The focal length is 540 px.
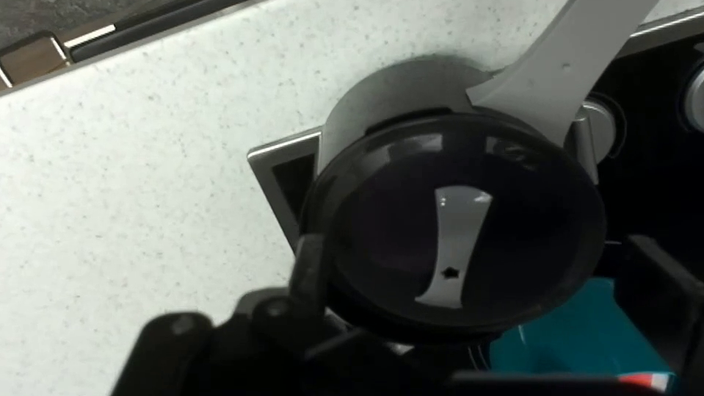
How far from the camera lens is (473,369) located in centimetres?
36.1

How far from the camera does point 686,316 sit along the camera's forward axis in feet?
0.409

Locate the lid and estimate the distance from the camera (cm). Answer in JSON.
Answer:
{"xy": [386, 228], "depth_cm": 19.2}

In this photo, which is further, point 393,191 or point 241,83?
point 241,83

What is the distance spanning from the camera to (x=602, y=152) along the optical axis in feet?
0.897

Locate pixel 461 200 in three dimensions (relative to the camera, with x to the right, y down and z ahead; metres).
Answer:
(0.038, 0.001, 0.184)

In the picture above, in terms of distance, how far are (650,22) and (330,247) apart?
0.187 m

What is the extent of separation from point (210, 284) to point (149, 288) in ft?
0.128

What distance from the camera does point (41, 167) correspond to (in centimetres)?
30.1

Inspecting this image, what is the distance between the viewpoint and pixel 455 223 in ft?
0.620

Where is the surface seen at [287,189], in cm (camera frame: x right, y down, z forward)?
(-3.5, -0.5, 29.6)

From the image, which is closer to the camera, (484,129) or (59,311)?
(484,129)

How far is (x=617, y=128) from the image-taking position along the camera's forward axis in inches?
10.73

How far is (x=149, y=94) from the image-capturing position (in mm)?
276

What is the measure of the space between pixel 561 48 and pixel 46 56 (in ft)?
1.871

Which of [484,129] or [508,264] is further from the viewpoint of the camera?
[508,264]

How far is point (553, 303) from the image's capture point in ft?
0.678

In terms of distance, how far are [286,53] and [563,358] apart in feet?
0.669
